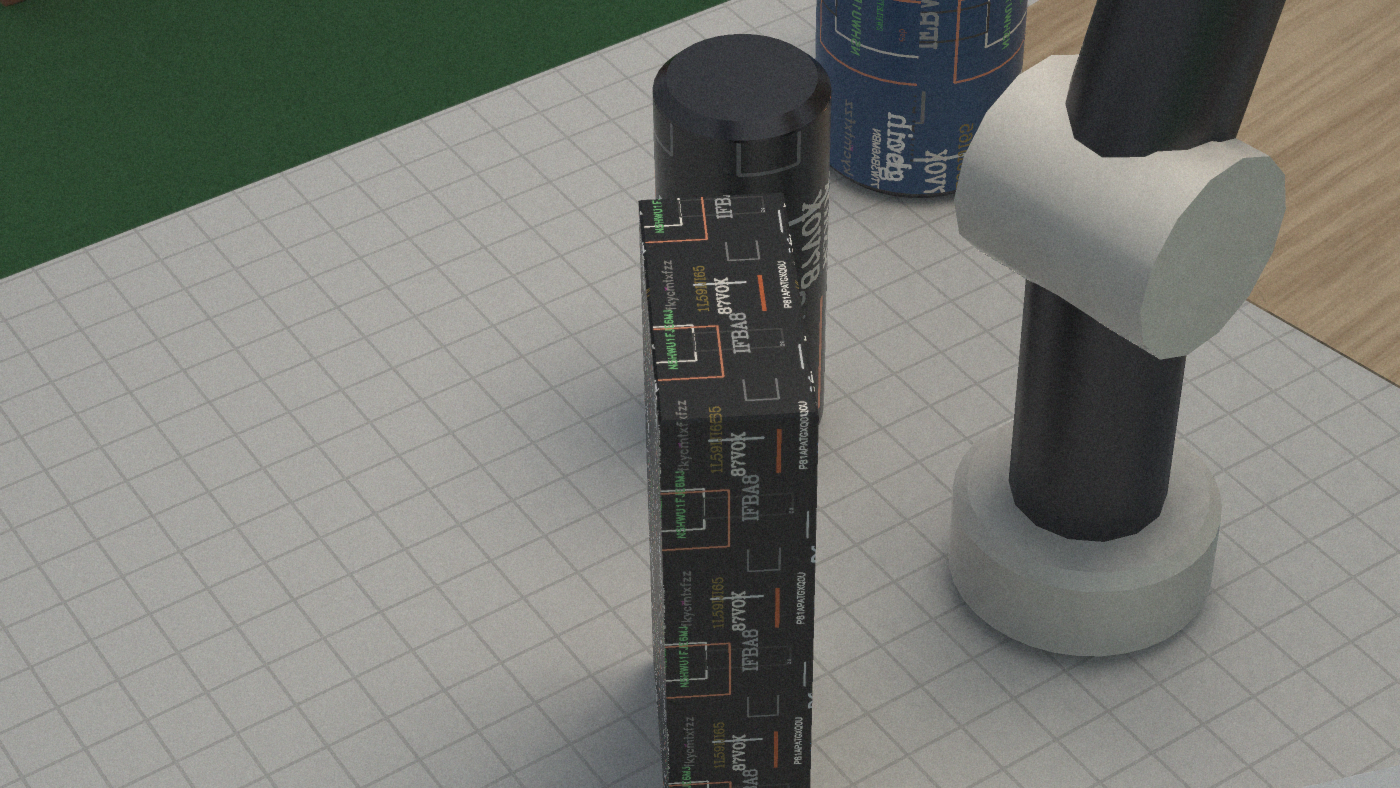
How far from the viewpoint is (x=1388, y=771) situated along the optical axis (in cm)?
75.0

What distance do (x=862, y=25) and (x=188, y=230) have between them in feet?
0.819

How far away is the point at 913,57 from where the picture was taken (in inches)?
37.33

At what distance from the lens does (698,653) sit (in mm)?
700

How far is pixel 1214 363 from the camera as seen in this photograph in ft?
3.034

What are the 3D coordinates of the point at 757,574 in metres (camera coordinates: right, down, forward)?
(0.014, 0.044, 0.683)

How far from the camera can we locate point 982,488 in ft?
2.721

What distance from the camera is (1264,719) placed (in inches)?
31.72

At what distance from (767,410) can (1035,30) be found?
18.13 inches

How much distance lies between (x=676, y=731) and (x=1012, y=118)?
0.616ft

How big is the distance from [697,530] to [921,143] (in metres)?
0.333

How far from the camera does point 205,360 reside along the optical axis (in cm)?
93.2

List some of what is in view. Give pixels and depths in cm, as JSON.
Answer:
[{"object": "box", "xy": [729, 491], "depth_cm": 66.3}]

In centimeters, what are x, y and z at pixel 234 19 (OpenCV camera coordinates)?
(-39.2, -31.6, 233.7)

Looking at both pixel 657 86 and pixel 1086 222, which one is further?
pixel 657 86

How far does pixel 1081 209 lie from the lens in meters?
0.732

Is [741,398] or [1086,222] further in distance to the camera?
[1086,222]
